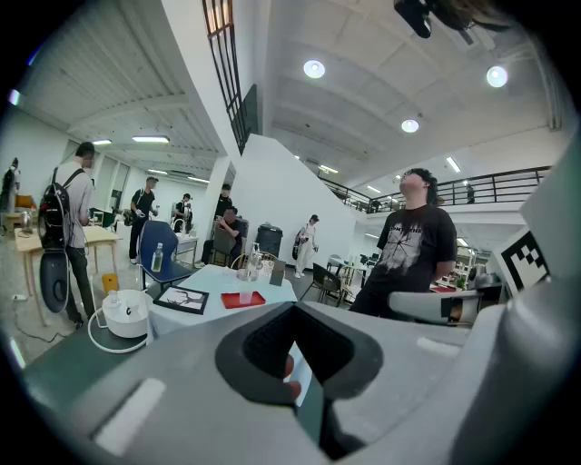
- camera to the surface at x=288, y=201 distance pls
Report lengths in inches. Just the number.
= 145.4
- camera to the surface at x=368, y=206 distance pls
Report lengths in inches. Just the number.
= 223.2
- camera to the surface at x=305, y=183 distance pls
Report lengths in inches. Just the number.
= 149.3
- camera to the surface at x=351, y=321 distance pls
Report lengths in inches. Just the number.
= 2.5
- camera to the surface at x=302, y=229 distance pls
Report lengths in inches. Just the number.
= 142.3
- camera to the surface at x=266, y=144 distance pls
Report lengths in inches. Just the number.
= 139.3
